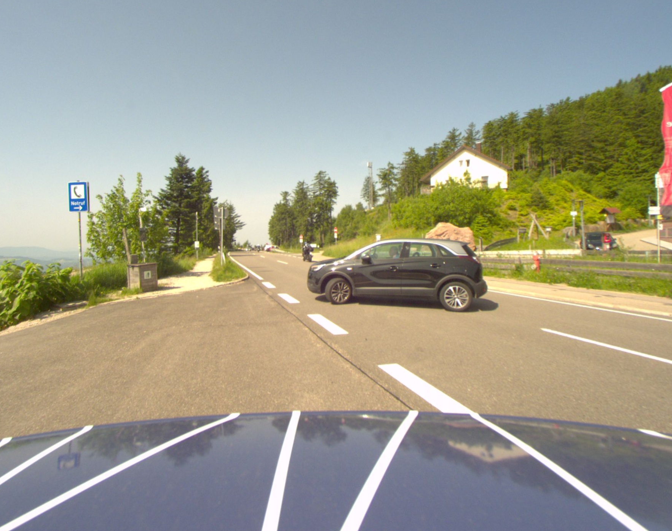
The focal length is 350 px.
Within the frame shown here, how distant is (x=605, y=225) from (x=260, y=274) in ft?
124

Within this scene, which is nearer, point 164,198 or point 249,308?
point 249,308

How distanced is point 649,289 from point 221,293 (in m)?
12.2

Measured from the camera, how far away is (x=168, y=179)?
113ft

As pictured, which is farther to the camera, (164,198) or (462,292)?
(164,198)

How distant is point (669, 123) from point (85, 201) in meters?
17.0

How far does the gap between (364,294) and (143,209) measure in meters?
12.2

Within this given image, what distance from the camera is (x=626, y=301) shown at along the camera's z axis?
1027 cm

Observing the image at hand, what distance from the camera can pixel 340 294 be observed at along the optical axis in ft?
27.1

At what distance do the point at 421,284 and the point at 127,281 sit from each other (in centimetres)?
896

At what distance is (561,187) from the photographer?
4790cm

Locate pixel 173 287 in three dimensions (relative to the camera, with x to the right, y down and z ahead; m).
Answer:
(-6.09, 0.82, 12.36)

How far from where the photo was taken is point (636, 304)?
31.9 feet

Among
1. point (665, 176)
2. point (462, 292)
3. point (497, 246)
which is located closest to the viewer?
point (462, 292)

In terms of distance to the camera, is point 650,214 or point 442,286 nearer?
point 442,286

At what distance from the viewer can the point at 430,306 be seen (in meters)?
9.26

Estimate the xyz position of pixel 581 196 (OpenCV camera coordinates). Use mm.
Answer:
(30754, -8927, 47474)

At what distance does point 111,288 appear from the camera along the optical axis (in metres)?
11.2

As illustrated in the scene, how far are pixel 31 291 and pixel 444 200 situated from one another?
1221 inches

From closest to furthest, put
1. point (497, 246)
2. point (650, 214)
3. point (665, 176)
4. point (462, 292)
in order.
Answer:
point (462, 292), point (665, 176), point (650, 214), point (497, 246)

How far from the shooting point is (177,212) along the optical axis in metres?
33.9

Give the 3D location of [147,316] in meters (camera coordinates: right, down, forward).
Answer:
(-4.35, 1.16, 7.58)

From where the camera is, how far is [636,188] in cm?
4387
